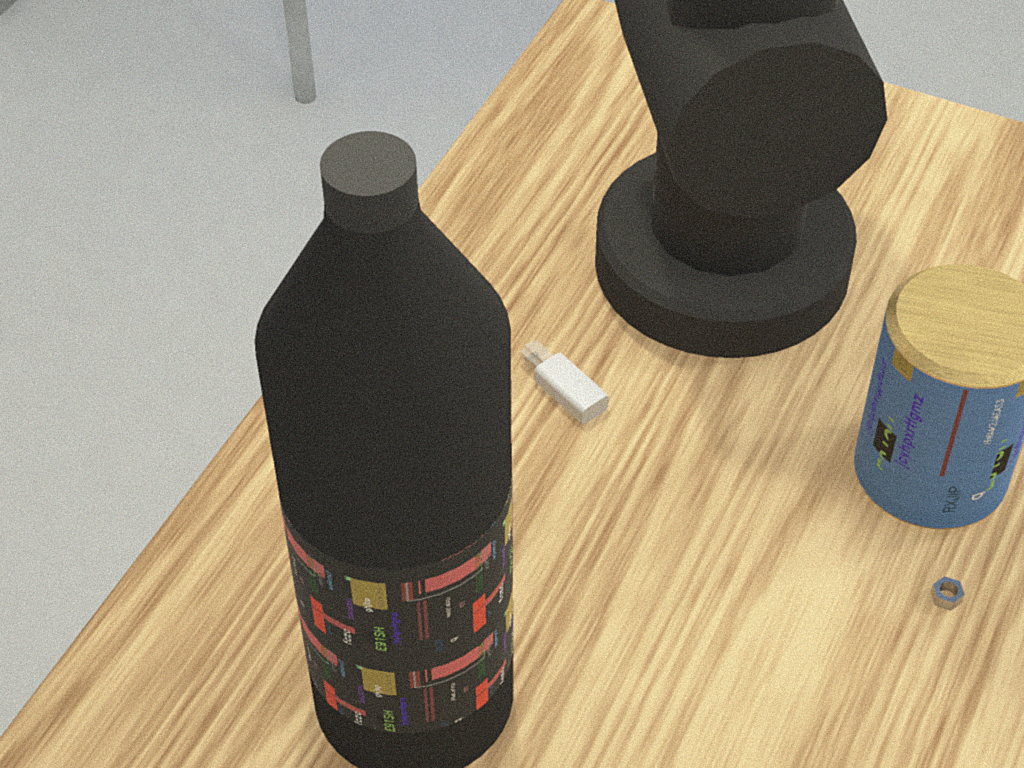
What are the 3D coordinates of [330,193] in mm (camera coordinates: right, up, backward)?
(-56, 59, -554)

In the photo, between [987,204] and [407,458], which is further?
[987,204]

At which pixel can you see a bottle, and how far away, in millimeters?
(394, 469), 603 millimeters

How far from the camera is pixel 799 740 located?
0.775 m

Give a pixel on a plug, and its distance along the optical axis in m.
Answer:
(565, 382), 0.895 m

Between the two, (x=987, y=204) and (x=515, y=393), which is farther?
(x=987, y=204)

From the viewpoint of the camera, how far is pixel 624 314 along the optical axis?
0.930m

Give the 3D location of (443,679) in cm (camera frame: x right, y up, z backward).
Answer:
(-2.7, -11.6, -70.8)

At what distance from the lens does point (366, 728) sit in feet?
2.417

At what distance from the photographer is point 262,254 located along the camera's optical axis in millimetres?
2138

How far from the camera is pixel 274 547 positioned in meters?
0.844

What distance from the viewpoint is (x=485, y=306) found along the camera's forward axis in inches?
23.77

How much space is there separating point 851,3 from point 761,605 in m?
1.779

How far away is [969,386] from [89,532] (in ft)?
4.203

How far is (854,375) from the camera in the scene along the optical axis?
913 millimetres

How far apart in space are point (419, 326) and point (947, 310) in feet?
1.009

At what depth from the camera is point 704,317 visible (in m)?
0.897

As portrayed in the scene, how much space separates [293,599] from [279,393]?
0.247m

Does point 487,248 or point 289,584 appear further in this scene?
point 487,248
